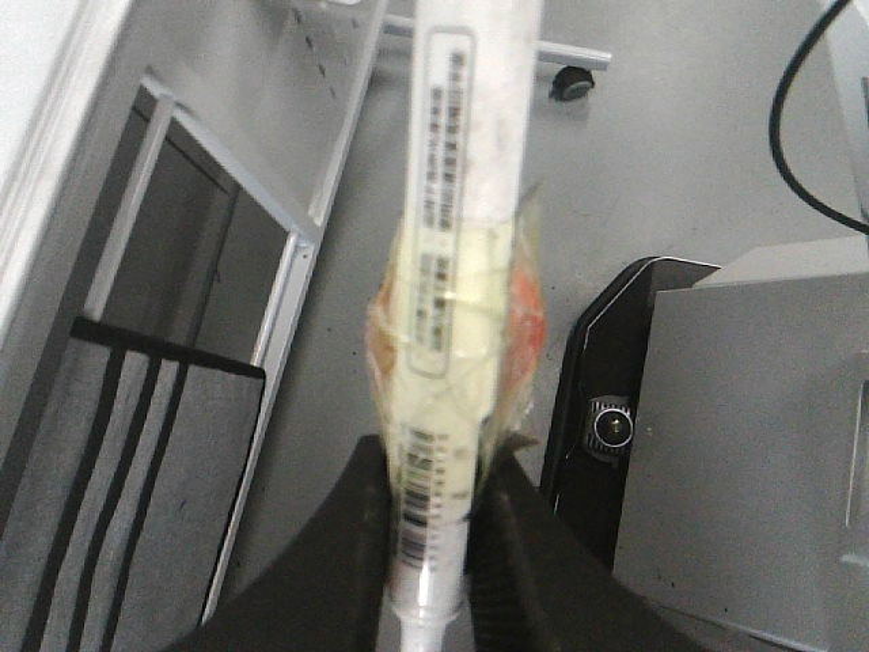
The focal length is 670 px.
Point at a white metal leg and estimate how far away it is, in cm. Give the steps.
Pixel: (143, 169)
Edge pixels: (91, 316), (169, 95)
Size in the image = sqrt((169 - 91)^2 + (316 - 95)^2) = 234 px
Actual size ≈ 13.4 cm
Distance = focal length * actual size / size in the image = 670 * 13.4 / 234 = 38.4 cm
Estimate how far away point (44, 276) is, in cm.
27.8
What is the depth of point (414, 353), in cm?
8.9
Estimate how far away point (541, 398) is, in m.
1.033
